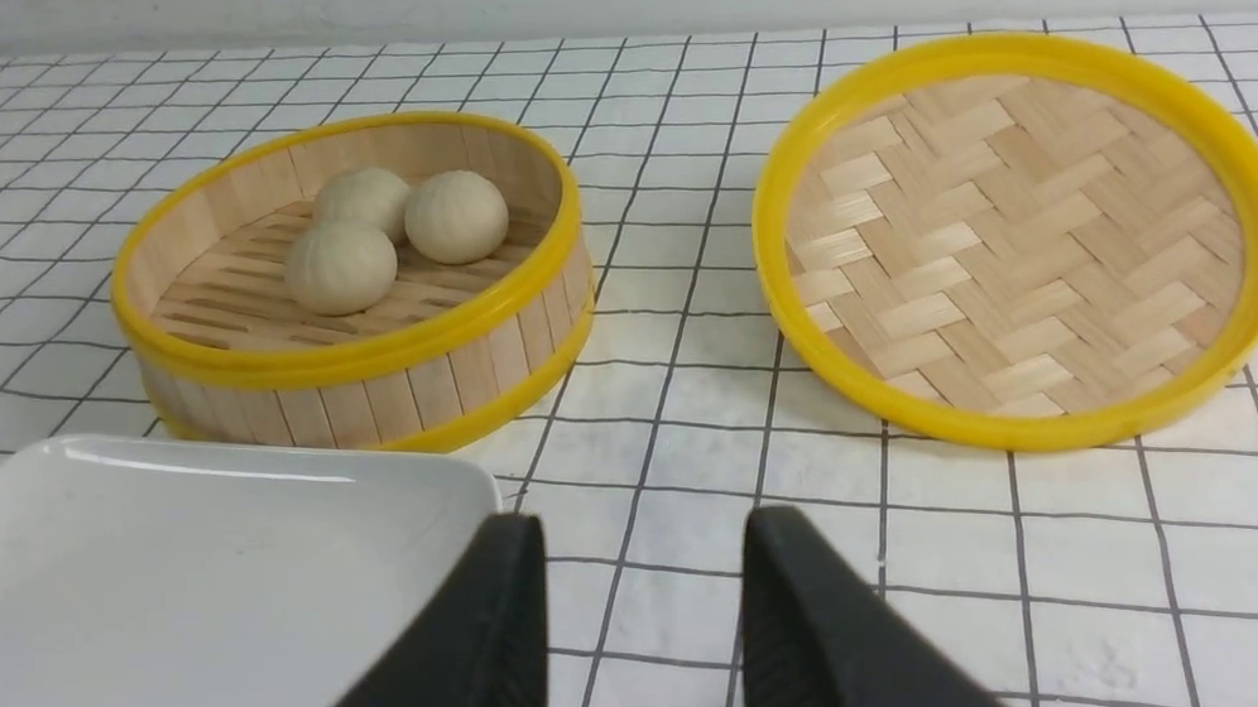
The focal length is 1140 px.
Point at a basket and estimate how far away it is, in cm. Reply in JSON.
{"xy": [403, 376], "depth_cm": 46.9}
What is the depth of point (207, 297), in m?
0.58
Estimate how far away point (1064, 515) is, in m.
0.42
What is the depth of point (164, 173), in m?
0.75
